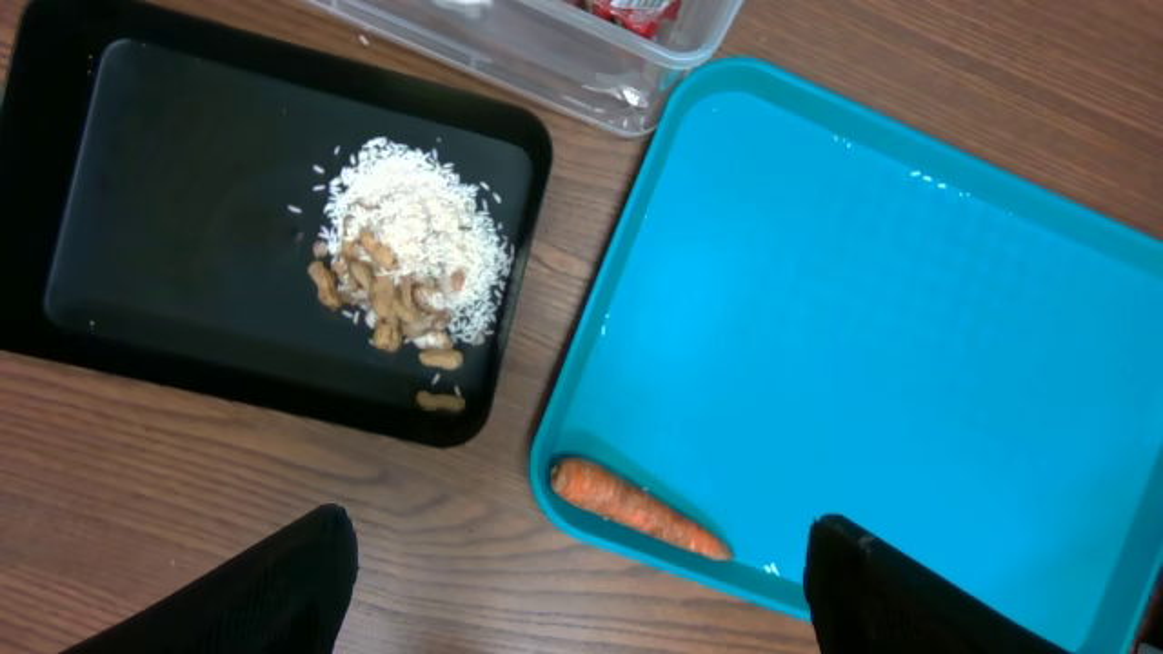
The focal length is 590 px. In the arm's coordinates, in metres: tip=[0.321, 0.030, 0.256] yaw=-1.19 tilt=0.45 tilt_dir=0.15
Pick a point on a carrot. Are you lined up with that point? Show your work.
Carrot: pixel (636, 509)
Going straight down, the gripper lands at: (534, 376)
Gap right in the image ≈ 0.059 m
Gap up in the image ≈ -0.074 m
Image right, in the arm's axes = (cos(yaw), sin(yaw)) = (cos(-1.19), sin(-1.19)) = (0.372, -0.928)
Image up, in the arm's axes = (-sin(yaw), cos(yaw)) = (0.928, 0.372)
Move = gap right × image right + gap up × image up = 0.059 × (0.372, -0.928) + (-0.074) × (0.928, 0.372) = (-0.047, -0.082) m
Target = tip + move = (0.321, 0.030) + (-0.047, -0.082) = (0.274, -0.052) m
Length of the move = √((-0.047)² + (-0.082)²) = 0.095 m
Lined up (within 0.02 m)? 0.095 ≥ 0.02, so no
